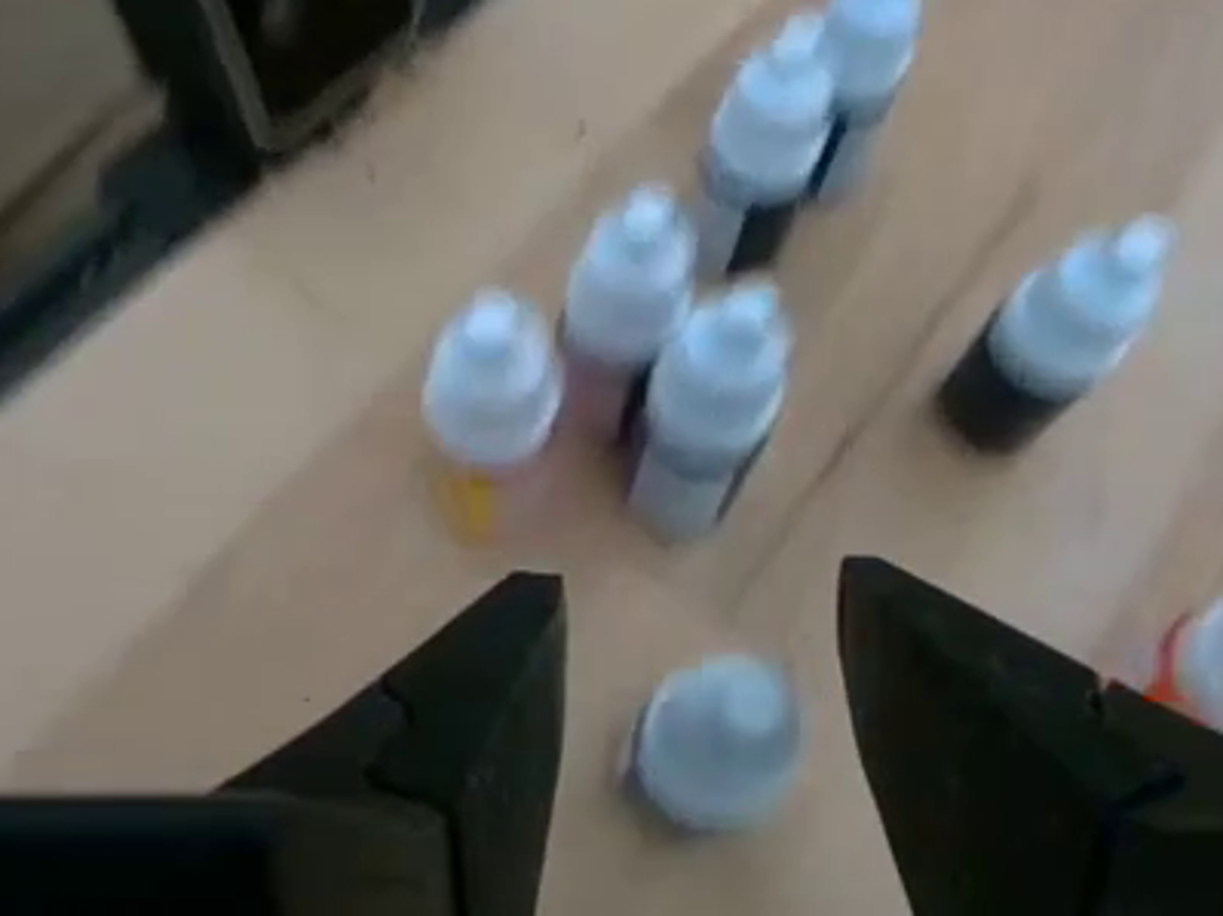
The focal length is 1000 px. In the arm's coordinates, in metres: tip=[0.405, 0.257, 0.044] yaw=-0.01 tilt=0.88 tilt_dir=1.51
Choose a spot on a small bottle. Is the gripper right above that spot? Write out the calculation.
Small bottle: at (1065, 329)
Going straight down, the gripper lands at: (661, 696)
Offset right in the picture ≈ 0.054 m
Offset up in the picture ≈ 0.043 m
Picture right, in the arm's axes = (cos(yaw), sin(yaw)) = (cos(-0.01), sin(-0.01)) = (1.000, -0.010)
Picture up, in the arm's axes = (-sin(yaw), cos(yaw)) = (0.010, 1.000)
Move = offset right · picture right + offset up · picture up = 0.054 · (1.000, -0.010) + 0.043 · (0.010, 1.000) = (0.054, 0.042) m
Target = tip + move = (0.405, 0.257) + (0.054, 0.042) = (0.459, 0.299) m
Length of the move = √(0.054² + 0.042²) = 0.068 m
Lined up (within 0.02 m)? 0.068 ≥ 0.02, so no
